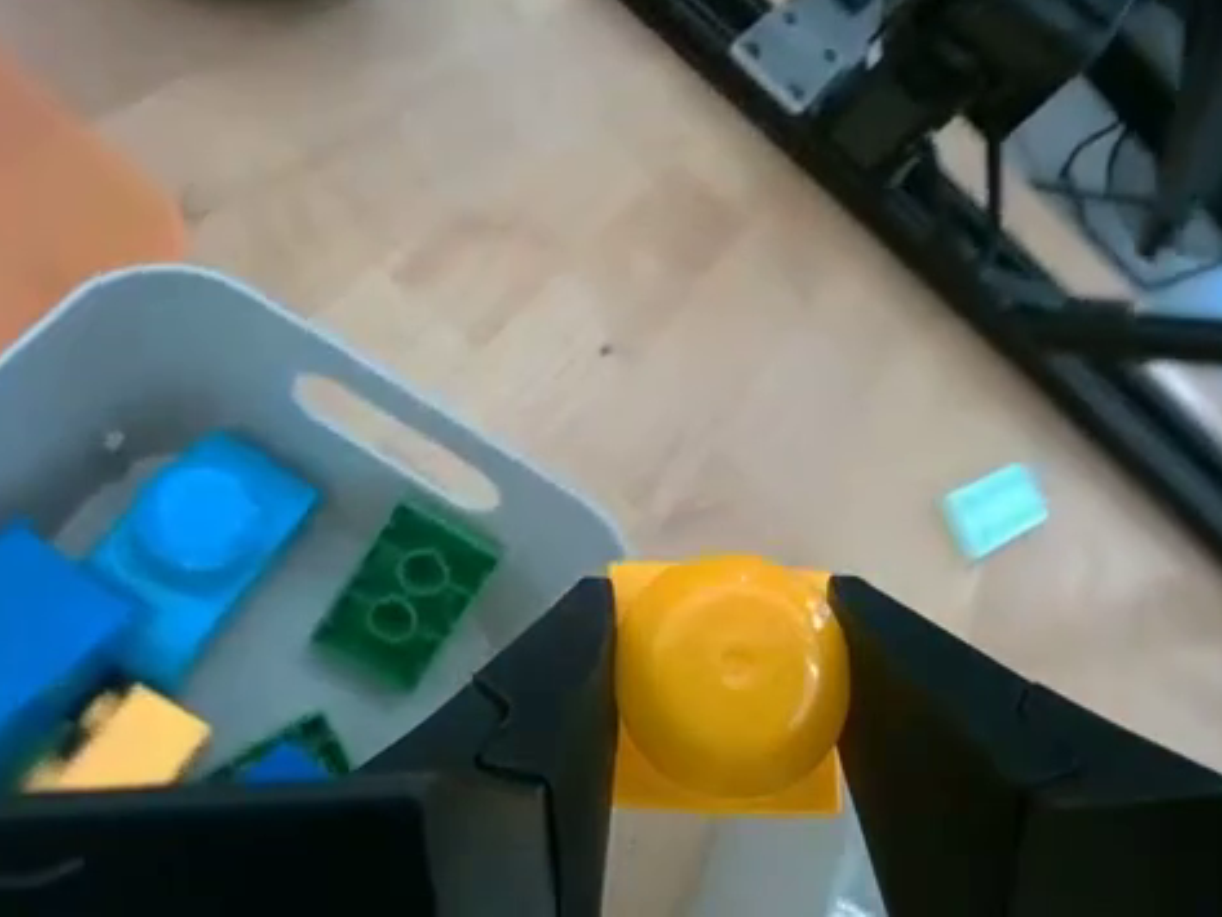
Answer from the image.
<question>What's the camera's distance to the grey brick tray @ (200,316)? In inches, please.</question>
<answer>Roughly 7.5 inches.</answer>
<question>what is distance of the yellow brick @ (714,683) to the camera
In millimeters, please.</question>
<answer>Somewhere near 88 millimeters.</answer>
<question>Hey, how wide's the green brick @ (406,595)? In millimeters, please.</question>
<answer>29 millimeters wide.</answer>
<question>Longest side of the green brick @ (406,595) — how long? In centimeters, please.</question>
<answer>close to 4.7 centimeters</answer>
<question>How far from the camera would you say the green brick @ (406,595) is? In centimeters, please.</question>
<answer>Close to 22.3 centimeters.</answer>
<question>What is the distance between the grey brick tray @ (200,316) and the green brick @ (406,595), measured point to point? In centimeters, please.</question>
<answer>That's roughly 8.5 centimeters.</answer>
